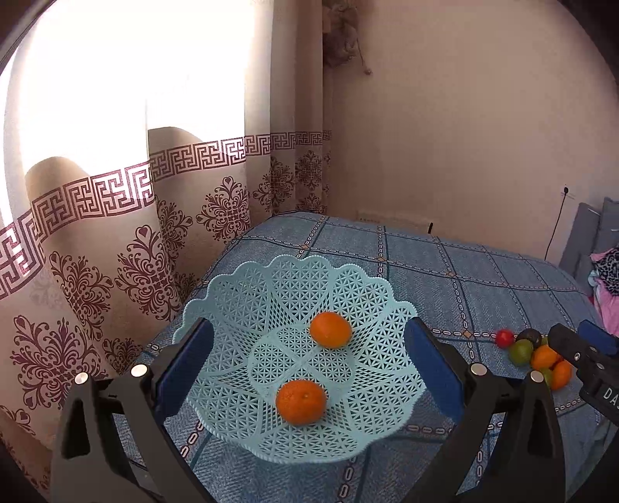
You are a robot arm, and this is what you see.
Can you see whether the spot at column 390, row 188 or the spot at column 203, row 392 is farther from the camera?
That would be the spot at column 390, row 188.
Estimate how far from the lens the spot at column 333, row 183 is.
About 122.5 cm from the camera.
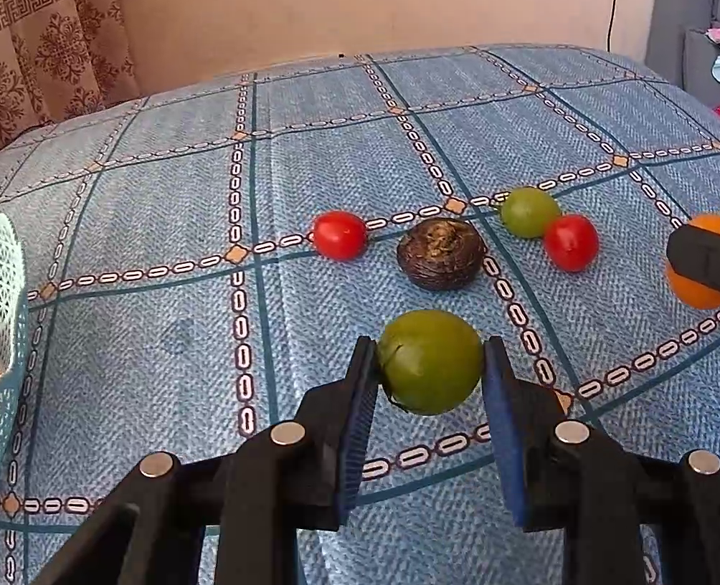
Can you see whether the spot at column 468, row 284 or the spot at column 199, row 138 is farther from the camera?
That would be the spot at column 199, row 138.
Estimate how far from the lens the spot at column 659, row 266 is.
About 20.2 cm from the camera.
